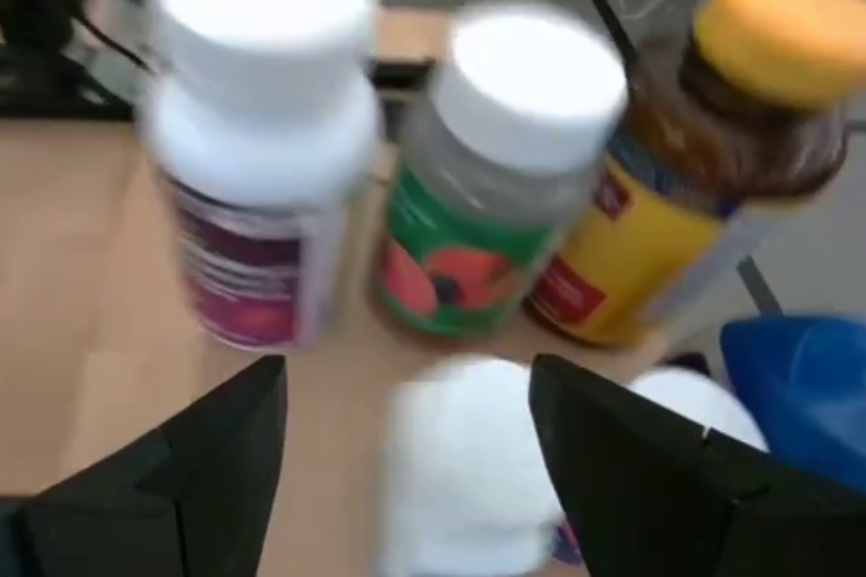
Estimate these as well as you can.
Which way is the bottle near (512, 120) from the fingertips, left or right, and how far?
1.2 in right
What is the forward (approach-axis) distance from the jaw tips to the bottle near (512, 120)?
2.2 in
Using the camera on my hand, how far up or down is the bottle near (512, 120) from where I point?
1.6 in up
